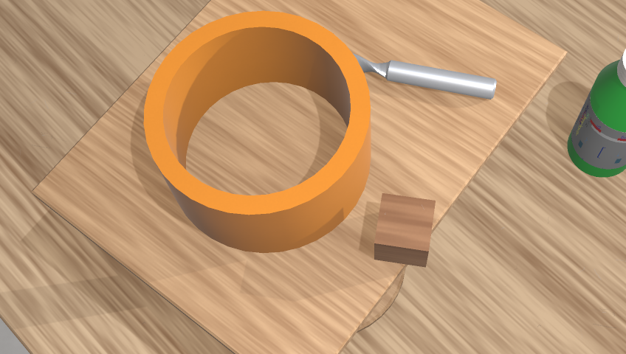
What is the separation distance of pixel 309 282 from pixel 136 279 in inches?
10.35

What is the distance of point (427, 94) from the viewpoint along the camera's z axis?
410mm

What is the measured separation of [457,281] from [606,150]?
13.0cm

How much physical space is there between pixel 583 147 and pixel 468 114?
0.223m

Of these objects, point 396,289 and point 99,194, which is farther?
point 396,289

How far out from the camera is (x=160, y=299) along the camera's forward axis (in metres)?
0.606

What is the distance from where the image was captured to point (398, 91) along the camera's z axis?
1.351 ft

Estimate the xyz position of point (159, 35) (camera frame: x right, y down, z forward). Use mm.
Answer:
(-119, -109, 687)

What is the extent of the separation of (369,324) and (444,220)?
0.297 feet

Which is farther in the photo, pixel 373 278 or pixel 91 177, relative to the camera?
pixel 91 177

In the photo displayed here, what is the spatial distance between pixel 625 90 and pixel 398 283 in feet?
0.618

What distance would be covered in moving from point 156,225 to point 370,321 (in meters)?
0.230

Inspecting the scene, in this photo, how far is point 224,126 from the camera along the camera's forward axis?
1.346 ft

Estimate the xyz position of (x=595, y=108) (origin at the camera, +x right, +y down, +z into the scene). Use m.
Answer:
(0.176, -0.043, 0.556)

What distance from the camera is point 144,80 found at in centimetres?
42.2

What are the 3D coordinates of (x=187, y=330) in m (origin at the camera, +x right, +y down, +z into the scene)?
(-0.084, 0.103, 0.596)

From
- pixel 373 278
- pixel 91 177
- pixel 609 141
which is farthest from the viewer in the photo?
pixel 609 141

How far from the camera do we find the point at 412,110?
16.04 inches

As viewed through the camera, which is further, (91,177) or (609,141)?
(609,141)

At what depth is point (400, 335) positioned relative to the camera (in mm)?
586

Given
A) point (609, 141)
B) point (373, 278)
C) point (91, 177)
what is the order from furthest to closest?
point (609, 141)
point (91, 177)
point (373, 278)

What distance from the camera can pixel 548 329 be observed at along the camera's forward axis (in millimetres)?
582

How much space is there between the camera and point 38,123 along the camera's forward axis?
66.4 centimetres
